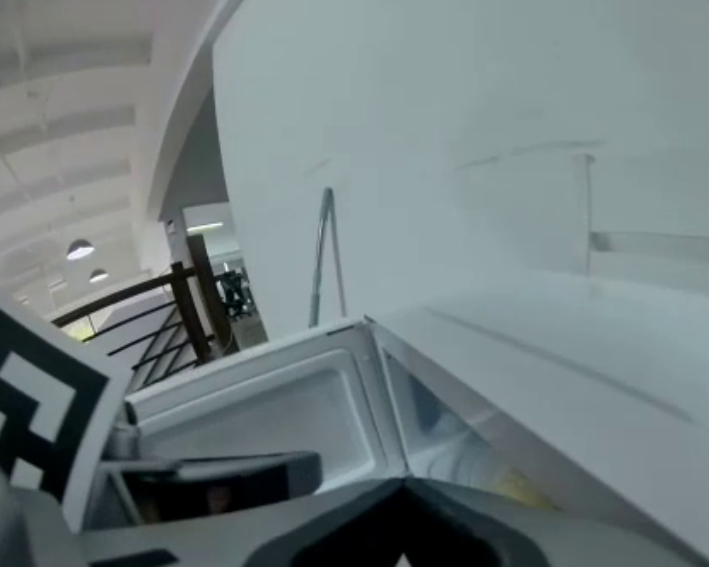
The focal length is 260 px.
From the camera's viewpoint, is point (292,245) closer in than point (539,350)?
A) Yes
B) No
B
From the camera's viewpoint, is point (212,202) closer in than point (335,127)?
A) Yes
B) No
B
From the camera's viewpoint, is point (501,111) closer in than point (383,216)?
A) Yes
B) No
A
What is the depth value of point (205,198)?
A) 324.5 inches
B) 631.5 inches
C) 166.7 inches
C
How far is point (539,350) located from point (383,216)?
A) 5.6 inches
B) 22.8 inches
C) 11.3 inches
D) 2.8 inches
B
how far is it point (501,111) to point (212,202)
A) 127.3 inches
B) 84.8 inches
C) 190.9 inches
C
